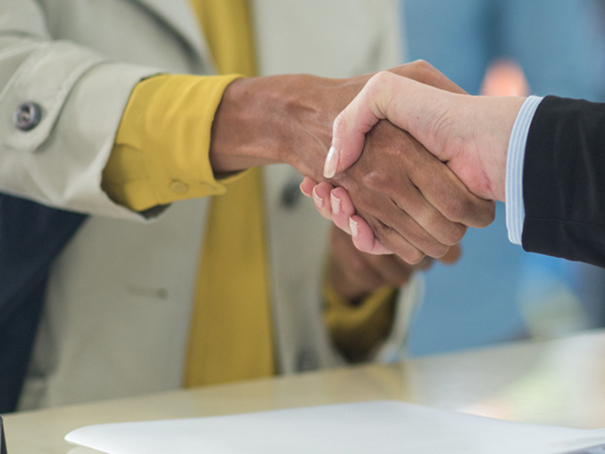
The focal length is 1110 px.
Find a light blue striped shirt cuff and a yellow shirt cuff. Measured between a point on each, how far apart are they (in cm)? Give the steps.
Light blue striped shirt cuff: pixel (518, 170), depth ≈ 65.1 cm
Yellow shirt cuff: pixel (165, 143), depth ≈ 81.3 cm
Offset across the image ≈ 25.2 cm
Depth offset = 81.3 − 65.1 = 16.2 cm
Straight-line distance = √(offset across the image² + depth offset²) = √(25.2² + 16.2²) = 30.0 cm
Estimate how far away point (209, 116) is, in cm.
81.5
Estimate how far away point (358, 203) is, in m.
0.86
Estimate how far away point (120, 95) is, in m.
0.82
